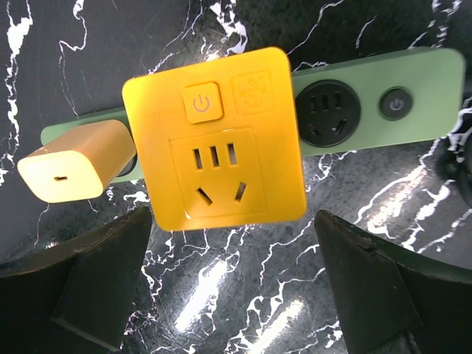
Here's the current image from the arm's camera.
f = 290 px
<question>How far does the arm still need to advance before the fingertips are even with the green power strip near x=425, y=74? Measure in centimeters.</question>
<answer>4.9 cm.</answer>
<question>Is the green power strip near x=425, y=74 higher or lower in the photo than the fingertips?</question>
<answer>Higher.</answer>
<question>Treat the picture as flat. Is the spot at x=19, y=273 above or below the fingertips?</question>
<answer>Below.</answer>
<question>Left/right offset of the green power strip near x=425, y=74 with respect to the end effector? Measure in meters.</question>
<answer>Right by 0.094 m.</answer>
